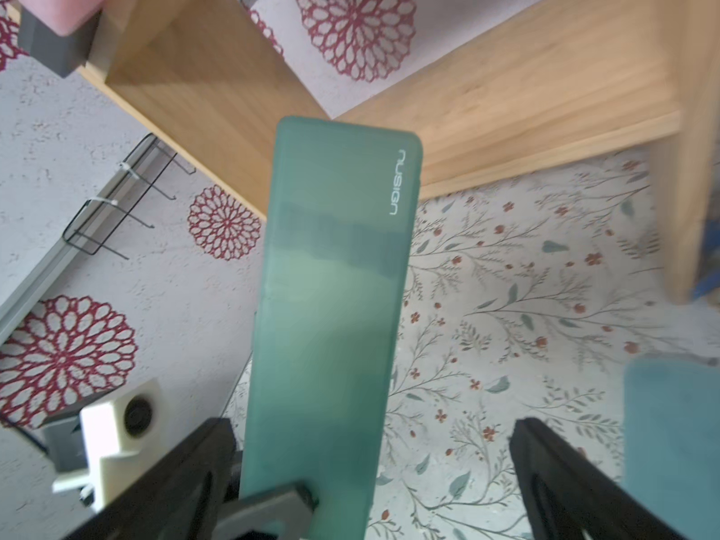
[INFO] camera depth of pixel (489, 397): 13.4 inches
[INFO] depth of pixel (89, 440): 6.8 inches
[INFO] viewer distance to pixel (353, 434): 6.3 inches
